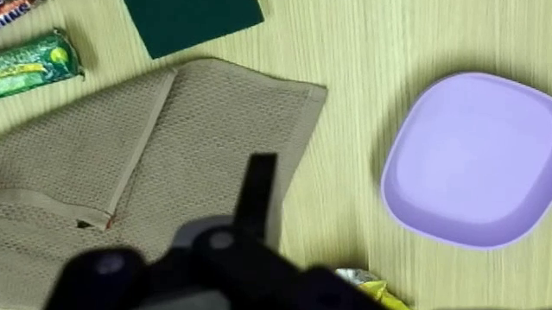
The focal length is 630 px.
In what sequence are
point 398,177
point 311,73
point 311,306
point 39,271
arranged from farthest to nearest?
point 39,271 → point 398,177 → point 311,73 → point 311,306

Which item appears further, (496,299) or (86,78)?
(496,299)

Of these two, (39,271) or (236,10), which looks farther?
(39,271)

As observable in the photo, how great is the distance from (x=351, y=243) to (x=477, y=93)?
0.695 feet

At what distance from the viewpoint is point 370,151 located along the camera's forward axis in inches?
25.24

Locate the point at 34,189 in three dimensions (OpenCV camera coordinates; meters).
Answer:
(-0.236, 0.033, 0.651)

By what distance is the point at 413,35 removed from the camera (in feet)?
1.919

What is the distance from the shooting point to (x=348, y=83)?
608 mm

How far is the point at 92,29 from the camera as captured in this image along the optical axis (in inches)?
23.03

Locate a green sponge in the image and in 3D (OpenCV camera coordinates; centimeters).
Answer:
[192, 3], at (-7.3, -13.4, 55.6)

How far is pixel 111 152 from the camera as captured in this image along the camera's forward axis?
63.4cm

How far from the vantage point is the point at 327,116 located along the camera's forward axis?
0.624 metres

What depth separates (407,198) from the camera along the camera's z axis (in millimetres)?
662

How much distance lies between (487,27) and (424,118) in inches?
4.29

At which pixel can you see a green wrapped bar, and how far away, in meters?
[11,73], 0.580 meters

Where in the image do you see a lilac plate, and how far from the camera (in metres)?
(482,154), 0.640 metres

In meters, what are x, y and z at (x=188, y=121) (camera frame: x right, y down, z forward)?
(-0.084, -0.033, 0.622)

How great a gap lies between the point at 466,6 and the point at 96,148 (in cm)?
38.0

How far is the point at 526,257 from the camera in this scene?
70.2 centimetres

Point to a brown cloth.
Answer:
(205,146)

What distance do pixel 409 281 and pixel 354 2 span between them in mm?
328
